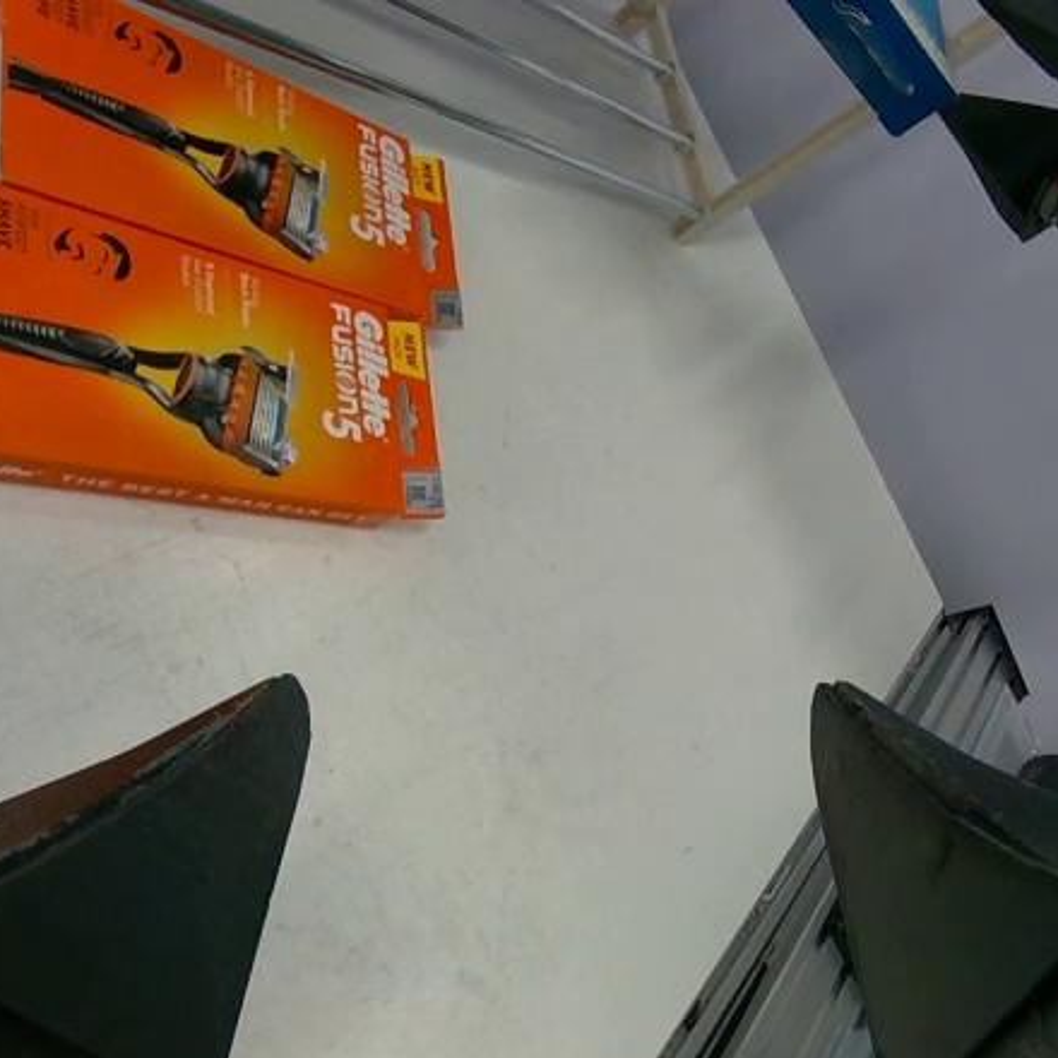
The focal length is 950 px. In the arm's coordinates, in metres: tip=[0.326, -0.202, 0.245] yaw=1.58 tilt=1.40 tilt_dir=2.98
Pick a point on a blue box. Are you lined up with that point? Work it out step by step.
Blue box: at (883, 42)
Going straight down, the gripper lands at: (86, 857)
Error right in the picture ≈ 0.180 m
Error up in the picture ≈ 0.346 m
Picture right, in the arm's axes = (cos(yaw), sin(yaw)) = (cos(1.58), sin(1.58)) = (-0.009, 1.000)
Picture up, in the arm's axes = (-sin(yaw), cos(yaw)) = (-1.000, -0.009)
Move = error right × picture right + error up × picture up = 0.180 × (-0.009, 1.000) + 0.346 × (-1.000, -0.009) = (-0.348, 0.177) m
Target = tip + move = (0.326, -0.202) + (-0.348, 0.177) = (-0.022, -0.025) m
Distance to move = √((-0.348)² + 0.177²) = 0.390 m
Lined up (within 0.02 m)? 0.390 ≥ 0.02, so no
